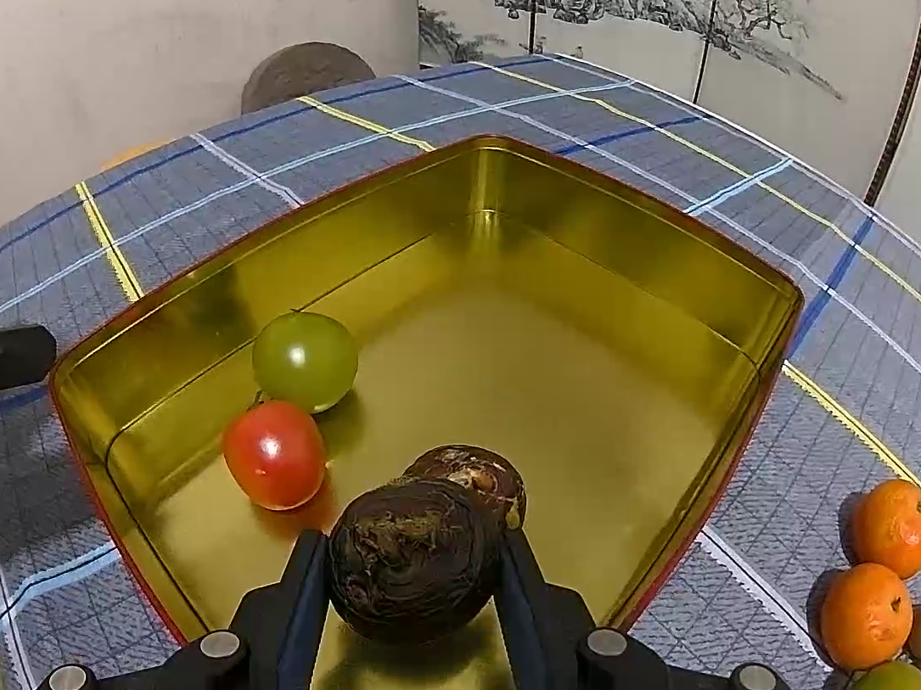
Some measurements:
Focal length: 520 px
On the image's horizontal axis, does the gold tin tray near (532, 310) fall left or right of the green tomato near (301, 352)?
right

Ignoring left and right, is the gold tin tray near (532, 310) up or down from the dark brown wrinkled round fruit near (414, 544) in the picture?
up

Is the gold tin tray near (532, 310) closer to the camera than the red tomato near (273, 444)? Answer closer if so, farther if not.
farther

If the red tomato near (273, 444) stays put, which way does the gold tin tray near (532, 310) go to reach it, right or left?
left

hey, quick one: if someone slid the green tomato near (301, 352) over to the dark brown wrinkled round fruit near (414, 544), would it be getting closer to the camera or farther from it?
closer

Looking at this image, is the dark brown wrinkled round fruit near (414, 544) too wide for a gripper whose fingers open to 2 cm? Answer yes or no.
yes

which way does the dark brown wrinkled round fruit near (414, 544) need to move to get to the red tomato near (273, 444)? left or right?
left

